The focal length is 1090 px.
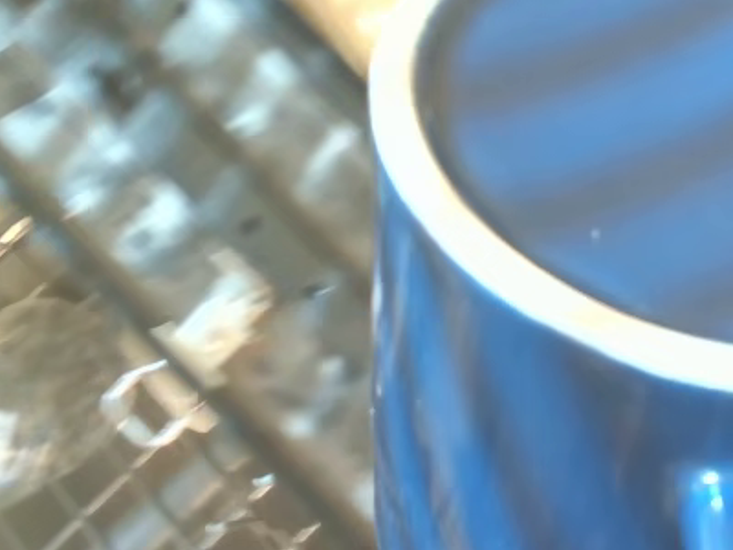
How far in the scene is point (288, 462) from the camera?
0.358 m

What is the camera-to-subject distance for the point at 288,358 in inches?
14.12

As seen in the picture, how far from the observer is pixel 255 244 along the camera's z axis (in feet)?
1.199

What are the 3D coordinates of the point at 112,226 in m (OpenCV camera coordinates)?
(-0.085, -0.017, 0.379)

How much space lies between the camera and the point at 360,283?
35.5 centimetres

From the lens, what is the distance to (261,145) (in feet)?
1.224

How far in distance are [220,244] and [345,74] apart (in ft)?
0.232

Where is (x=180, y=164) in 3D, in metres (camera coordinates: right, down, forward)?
(-0.063, -0.038, 0.380)

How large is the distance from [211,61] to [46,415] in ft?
0.568

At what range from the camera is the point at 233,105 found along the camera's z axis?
14.95 inches

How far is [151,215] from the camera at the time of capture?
377 millimetres

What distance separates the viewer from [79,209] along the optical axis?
38.5 centimetres

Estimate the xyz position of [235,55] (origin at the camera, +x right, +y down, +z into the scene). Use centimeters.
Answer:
(-4.5, -7.6, 38.3)

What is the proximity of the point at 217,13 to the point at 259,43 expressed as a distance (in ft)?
0.067

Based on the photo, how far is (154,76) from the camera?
391 millimetres
